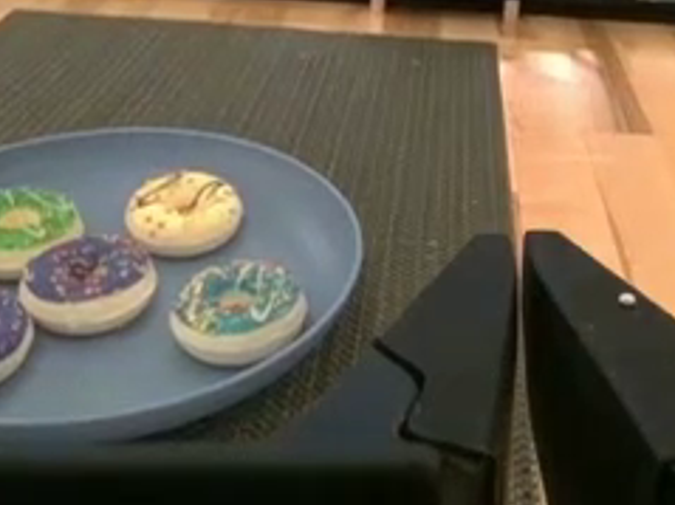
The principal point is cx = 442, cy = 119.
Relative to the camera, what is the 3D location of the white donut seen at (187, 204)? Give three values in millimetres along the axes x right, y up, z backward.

[-112, -36, -404]

